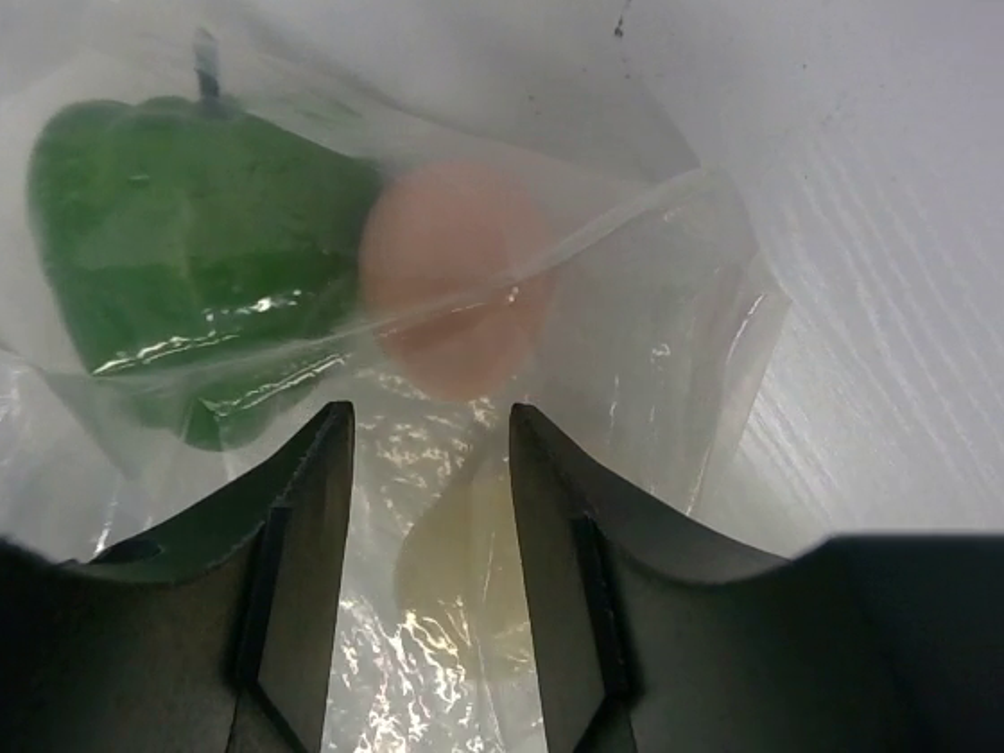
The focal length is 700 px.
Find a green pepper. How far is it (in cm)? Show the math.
Position in the image: (198, 232)
Edges: (35, 146), (328, 333)
Size in pixels = √((328 − 35)² + (333 − 146)²) = 348 px
Real size ≈ 8.8 cm
Distance = focal length × real size ÷ size in pixels = 700 × 8.8 ÷ 348 = 17.7 cm
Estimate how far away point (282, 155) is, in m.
0.175
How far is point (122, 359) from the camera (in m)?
0.175
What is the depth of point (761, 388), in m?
0.183
